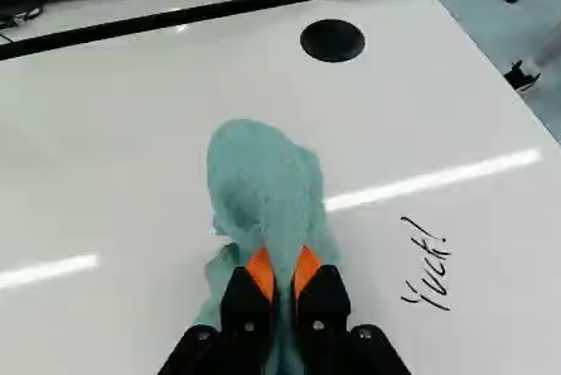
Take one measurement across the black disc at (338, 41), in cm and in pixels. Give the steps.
Real span ≈ 8.9 cm
Edges: (300, 41), (364, 41)
Span in pixels = 364 - 300 = 64 px
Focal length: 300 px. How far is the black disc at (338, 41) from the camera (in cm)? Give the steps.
Depth = focal length * real span / span in pixels = 300 * 8.9 / 64 = 41.7 cm
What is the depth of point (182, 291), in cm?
26.9
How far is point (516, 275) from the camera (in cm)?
27.5
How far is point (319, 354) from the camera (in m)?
0.114
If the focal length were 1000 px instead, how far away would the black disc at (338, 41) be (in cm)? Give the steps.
Depth = focal length * real span / span in pixels = 1000 * 8.9 / 64 = 139.1 cm
